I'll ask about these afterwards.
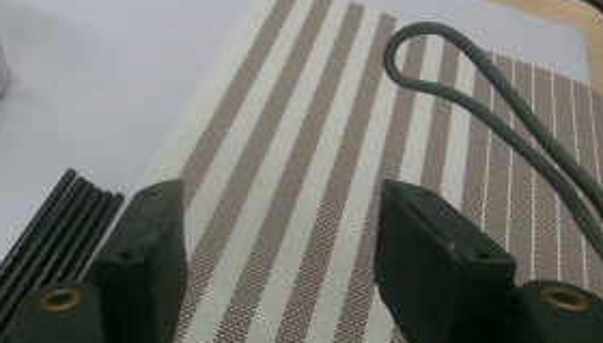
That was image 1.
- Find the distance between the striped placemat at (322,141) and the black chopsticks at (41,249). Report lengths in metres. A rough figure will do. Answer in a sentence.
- The actual distance between the striped placemat at (322,141) and the black chopsticks at (41,249) is close to 0.15 m.
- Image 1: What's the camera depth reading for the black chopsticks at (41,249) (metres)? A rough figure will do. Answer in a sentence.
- The range from the camera to the black chopsticks at (41,249) is 0.18 m.
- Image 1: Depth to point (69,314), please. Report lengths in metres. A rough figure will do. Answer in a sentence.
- Point (69,314) sits 0.06 m from the camera.
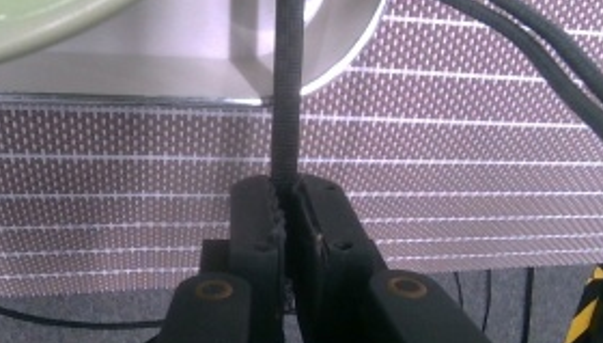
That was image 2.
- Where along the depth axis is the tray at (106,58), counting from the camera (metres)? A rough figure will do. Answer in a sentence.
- The picture puts the tray at (106,58) at a depth of 0.10 m.
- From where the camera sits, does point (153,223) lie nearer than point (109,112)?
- no
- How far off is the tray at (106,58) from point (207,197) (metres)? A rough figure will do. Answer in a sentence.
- Point (207,197) and the tray at (106,58) sit about 0.05 m from each other.
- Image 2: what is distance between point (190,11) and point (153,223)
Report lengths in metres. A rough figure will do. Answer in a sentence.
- The distance from point (190,11) to point (153,223) is 0.06 m.
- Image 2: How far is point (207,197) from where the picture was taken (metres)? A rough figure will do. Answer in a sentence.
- From where the picture was taken, point (207,197) is about 0.13 m away.
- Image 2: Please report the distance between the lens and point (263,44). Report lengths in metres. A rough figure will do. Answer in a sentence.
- Point (263,44) has a depth from the camera of 0.11 m.
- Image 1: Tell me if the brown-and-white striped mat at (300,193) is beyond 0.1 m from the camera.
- yes
